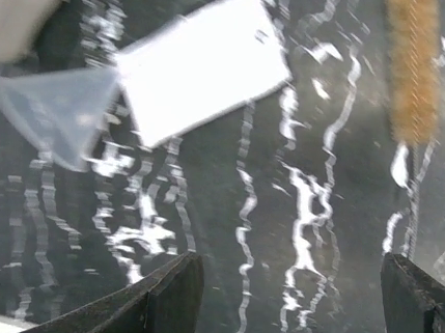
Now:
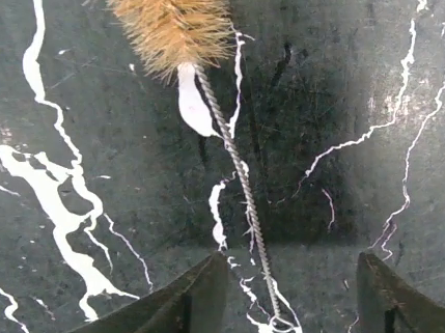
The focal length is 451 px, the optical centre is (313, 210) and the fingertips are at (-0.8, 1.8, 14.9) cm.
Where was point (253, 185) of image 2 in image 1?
[415, 218]
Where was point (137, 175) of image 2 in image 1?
[356, 199]
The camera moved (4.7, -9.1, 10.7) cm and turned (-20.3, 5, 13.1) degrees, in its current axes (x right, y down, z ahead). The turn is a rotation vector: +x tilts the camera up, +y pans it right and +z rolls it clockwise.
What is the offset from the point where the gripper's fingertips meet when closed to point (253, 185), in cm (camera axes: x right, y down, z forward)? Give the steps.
Match in image 1: (415, 218)
Lens distortion: small
With the camera's turn undone = (415, 218) rotated by (20.3, -5, -13.1) degrees = (360, 34)
Shift in y = 34 − 185 = -151 px
Pixels from centre = 34 − 210 = -176 px
Depth = (focal length × move down − pixels from centre × move ahead) / shift = (451 × (-9.1) − (-176) × 10.7) / (-151) = (-4104.1 − (-1883.2)) / (-151) = -2220.9 / (-151) = 14.7 cm
Right of the camera = (x − centre x) × depth / focal length = (253 − 313) × 14.7 / 451 = -2.0 cm
Down from the camera = (y − centre y) × depth / focal length = (185 − 210) × 14.7 / 451 = -0.8 cm
From the fingertips = (right, down, depth) − fingertips = (-2.0, -0.8, 14.7) − (-0.8, 1.8, 14.9) = (-1.2, -2.6, -0.2) cm
Between the fingers? no
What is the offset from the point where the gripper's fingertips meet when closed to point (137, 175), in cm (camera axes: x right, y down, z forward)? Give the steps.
Match in image 1: (356, 199)
Lens distortion: small
With the camera's turn undone = (356, 199) rotated by (20.3, -5, -13.1) degrees = (295, 26)
Shift in x = 295 − 137 = 158 px
Pixels from centre = 295 − 313 = -18 px
Depth = (focal length × move right − pixels from centre × move ahead) / shift = (451 × 4.7 − (-18) × 10.7) / 158 = (2119.7 − (-192.6)) / 158 = 2312.3 / 158 = 14.6 cm
Right of the camera = (x − centre x) × depth / focal length = (137 − 313) × 14.6 / 451 = -5.7 cm
Down from the camera = (y − centre y) × depth / focal length = (175 − 210) × 14.6 / 451 = -1.1 cm
From the fingertips = (right, down, depth) − fingertips = (-5.7, -1.1, 14.6) − (-0.8, 1.8, 14.9) = (-4.9, -2.9, -0.3) cm
Between the fingers? no
